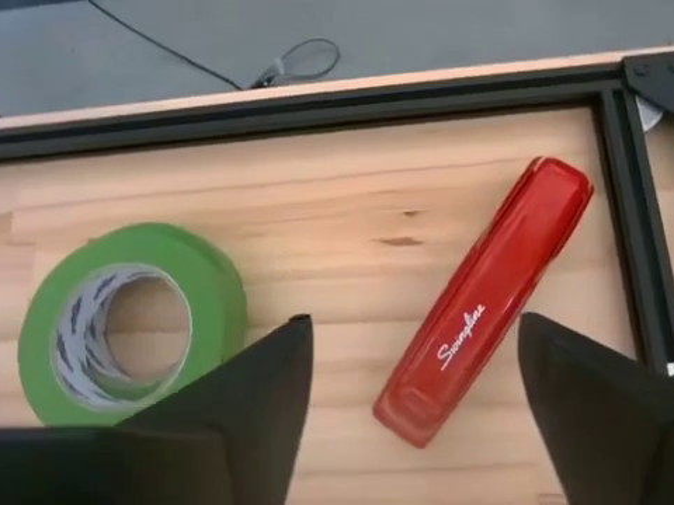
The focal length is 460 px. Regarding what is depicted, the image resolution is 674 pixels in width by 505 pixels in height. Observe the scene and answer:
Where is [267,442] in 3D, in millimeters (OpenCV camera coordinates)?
(-11, 31, 74)

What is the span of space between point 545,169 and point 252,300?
200mm

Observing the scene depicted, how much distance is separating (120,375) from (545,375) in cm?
27.4

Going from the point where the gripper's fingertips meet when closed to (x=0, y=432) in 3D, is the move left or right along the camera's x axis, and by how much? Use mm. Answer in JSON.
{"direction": "left", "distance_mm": 46}

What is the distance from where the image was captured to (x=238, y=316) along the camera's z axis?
0.893 feet

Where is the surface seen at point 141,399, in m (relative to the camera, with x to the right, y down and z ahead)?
(-0.105, 0.079, 0.253)

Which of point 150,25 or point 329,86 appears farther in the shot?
point 150,25

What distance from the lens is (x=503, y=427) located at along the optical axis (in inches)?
10.25

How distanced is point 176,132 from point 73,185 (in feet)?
0.305

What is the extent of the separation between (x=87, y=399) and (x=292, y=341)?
225mm

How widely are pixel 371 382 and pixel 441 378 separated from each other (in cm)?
6.8

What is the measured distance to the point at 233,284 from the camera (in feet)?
0.914

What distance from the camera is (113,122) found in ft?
1.146

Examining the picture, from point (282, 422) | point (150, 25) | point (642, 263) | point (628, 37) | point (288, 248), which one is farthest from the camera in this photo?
point (150, 25)

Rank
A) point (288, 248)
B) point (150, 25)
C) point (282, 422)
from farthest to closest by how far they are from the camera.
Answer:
point (150, 25) → point (288, 248) → point (282, 422)

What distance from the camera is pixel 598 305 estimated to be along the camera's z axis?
26.6 cm

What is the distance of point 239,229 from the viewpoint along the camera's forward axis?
0.324 m

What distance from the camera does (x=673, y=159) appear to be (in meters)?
0.273

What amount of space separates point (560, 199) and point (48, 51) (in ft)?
5.734

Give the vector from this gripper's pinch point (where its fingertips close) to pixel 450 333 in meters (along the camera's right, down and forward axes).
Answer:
(0.038, 0.022, 0.121)

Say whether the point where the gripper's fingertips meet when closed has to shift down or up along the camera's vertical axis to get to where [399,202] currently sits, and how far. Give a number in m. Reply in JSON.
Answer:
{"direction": "up", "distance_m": 0.053}

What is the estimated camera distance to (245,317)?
0.283 meters

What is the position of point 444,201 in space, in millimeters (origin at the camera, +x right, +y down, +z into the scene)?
(73, -35, 302)

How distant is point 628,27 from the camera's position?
3.856ft

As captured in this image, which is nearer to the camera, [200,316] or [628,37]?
[200,316]

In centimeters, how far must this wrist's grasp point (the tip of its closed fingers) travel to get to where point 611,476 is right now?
4.9

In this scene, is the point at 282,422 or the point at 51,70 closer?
the point at 282,422
